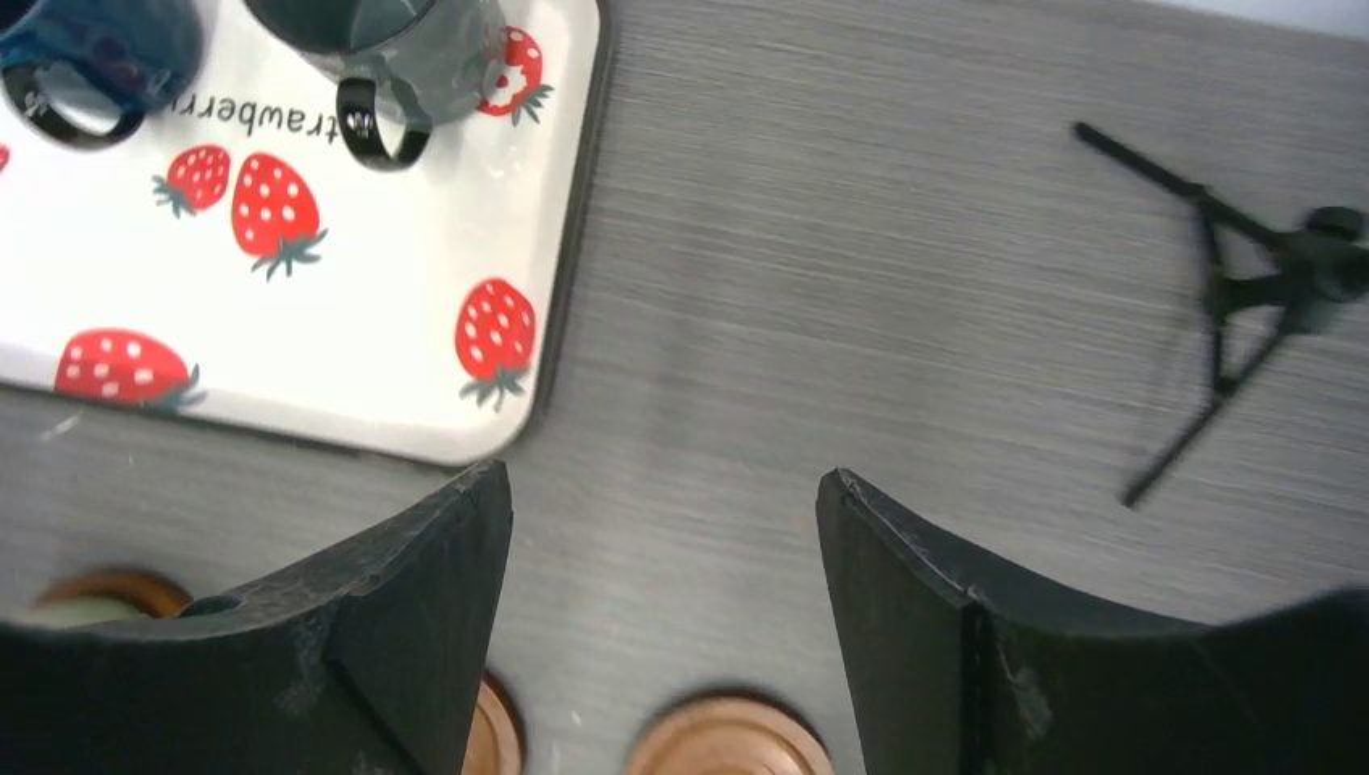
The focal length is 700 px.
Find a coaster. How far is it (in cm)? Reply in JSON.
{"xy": [728, 735], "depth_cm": 33.7}
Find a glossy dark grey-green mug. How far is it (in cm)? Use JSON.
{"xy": [406, 52], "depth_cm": 27.8}
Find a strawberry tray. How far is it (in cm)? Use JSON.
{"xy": [368, 339], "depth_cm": 35.4}
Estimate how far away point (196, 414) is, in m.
0.351
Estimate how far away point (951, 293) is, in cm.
34.6
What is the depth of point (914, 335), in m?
0.346
